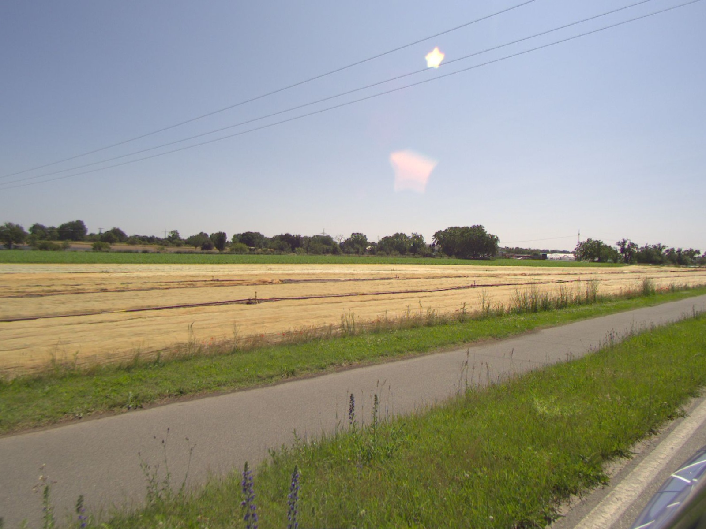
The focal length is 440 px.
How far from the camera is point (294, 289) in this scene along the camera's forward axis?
26.3 meters

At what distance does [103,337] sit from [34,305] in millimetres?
10222

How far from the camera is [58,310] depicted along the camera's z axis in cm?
1550

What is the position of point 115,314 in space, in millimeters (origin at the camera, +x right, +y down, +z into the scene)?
(-8296, 1685, 14943)

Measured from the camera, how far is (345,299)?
20.8 metres

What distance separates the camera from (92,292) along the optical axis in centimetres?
2220

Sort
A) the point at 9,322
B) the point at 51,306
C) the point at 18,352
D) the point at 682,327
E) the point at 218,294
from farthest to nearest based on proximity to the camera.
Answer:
the point at 218,294, the point at 51,306, the point at 9,322, the point at 682,327, the point at 18,352

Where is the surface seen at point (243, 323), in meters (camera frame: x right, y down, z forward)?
(-3.15, 1.66, 12.53)

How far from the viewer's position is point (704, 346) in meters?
7.46

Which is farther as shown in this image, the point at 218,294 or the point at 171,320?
the point at 218,294

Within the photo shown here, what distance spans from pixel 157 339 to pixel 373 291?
16.9m

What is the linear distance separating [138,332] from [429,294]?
17140mm

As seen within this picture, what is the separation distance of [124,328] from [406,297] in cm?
1468

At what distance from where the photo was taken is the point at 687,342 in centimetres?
795

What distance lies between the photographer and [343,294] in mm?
23529

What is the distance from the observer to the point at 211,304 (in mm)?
18330

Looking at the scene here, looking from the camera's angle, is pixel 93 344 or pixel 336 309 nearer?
pixel 93 344

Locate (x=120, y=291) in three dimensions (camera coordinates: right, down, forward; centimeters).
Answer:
(-1342, 148, 2467)

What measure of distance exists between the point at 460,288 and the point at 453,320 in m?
18.1

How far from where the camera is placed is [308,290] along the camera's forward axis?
2523 cm

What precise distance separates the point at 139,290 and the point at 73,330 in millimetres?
14768

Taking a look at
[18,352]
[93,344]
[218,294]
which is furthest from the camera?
[218,294]

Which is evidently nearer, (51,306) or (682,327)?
(682,327)
